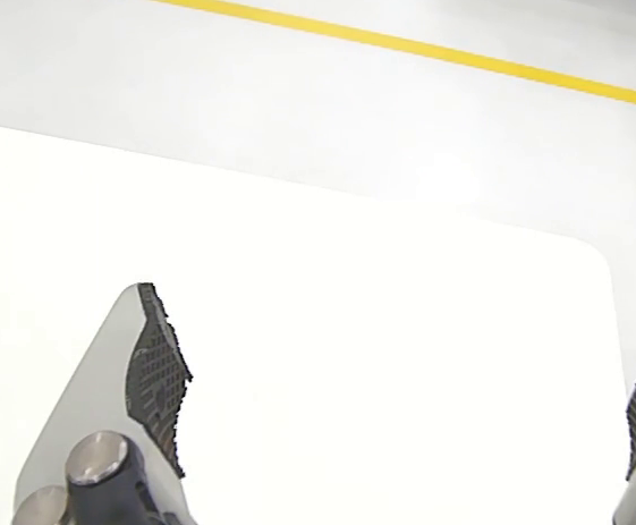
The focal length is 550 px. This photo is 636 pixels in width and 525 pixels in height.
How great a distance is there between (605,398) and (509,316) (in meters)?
0.087

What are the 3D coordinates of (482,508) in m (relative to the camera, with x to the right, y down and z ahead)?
(0.088, 0.141, 0.295)

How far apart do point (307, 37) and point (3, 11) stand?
1.020 metres

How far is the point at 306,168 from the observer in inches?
60.42

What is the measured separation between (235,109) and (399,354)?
4.817ft

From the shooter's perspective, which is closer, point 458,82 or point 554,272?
point 554,272

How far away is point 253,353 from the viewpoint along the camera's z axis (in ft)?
1.216

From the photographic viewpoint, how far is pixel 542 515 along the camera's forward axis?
0.948ft

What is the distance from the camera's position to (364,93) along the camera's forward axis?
1.766 m

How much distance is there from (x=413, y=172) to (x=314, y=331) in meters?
1.203

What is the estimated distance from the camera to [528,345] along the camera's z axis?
362 millimetres

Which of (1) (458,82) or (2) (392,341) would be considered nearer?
(2) (392,341)

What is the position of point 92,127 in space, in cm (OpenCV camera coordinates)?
(-61.7, -36.6, 166.1)

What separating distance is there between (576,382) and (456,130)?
4.616ft

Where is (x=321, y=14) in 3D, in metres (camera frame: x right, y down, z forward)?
(-0.006, -0.931, 2.100)

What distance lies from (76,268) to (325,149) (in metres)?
1.219

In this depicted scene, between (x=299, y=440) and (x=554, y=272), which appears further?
(x=554, y=272)

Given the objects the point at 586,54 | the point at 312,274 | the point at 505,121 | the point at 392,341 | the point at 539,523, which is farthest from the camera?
the point at 586,54

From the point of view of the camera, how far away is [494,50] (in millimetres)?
1963

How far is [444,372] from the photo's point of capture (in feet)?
1.157

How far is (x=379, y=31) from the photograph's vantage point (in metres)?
2.024

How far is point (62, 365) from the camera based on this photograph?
37.1 cm

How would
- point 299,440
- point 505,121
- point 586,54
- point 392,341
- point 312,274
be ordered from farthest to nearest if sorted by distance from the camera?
point 586,54 > point 505,121 > point 312,274 > point 392,341 > point 299,440
